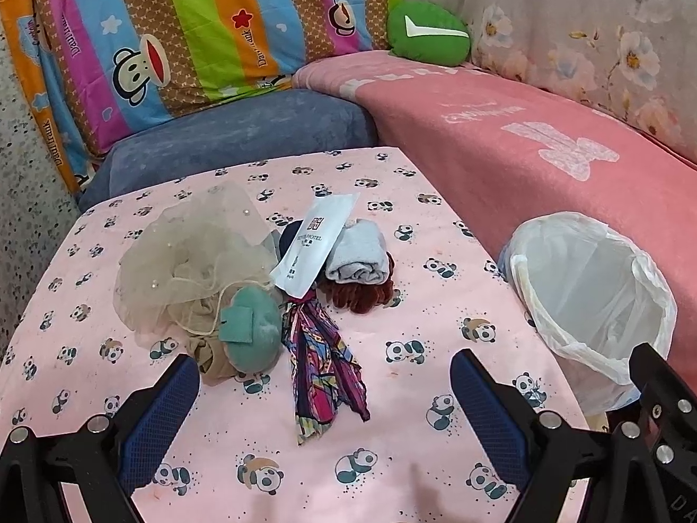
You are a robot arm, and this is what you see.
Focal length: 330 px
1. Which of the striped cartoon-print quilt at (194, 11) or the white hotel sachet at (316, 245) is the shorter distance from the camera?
The white hotel sachet.
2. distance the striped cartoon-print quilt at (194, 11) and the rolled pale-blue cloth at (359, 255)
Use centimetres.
95 centimetres.
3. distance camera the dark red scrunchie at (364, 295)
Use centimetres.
31 centimetres.
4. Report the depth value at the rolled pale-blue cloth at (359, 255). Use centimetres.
28 centimetres.
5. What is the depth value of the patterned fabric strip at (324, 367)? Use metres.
0.26 metres.
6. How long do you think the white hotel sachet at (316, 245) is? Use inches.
4 inches.
